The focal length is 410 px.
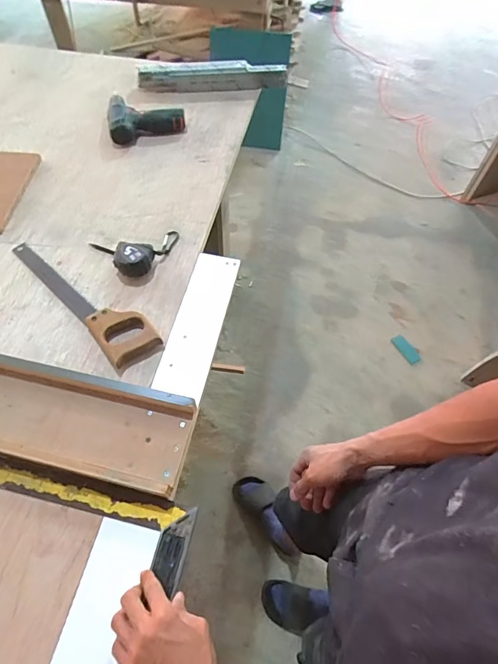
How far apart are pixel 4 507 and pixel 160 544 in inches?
8.94

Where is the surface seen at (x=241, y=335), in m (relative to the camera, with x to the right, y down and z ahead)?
(-0.032, 0.014, 1.653)

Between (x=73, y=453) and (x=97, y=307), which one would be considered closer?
(x=73, y=453)

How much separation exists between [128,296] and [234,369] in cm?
64.7

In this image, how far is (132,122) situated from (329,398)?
3.585ft

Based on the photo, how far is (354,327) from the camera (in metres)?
1.676

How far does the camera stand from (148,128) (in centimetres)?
99.1

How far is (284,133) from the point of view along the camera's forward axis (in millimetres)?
2293

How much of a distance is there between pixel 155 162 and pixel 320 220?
116.1cm

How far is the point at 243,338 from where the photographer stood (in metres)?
1.625

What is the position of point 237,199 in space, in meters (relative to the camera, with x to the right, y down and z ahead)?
(-0.058, -0.669, 2.047)

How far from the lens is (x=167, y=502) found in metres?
0.574

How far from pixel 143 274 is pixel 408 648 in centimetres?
65.1

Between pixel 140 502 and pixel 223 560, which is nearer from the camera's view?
pixel 140 502

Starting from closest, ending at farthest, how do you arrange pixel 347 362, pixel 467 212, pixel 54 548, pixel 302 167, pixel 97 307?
pixel 54 548
pixel 97 307
pixel 347 362
pixel 467 212
pixel 302 167

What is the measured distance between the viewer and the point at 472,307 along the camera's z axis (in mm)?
1698

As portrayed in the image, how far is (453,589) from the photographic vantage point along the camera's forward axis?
0.939ft

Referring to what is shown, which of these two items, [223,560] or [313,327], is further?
[313,327]

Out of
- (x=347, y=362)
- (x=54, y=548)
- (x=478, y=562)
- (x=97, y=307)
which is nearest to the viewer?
(x=478, y=562)

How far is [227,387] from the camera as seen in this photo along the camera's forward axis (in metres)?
1.533

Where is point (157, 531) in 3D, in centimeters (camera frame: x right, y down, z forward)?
(-12.6, 27.1, 55.9)

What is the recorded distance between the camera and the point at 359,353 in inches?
63.31

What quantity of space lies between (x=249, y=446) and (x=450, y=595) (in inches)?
46.69
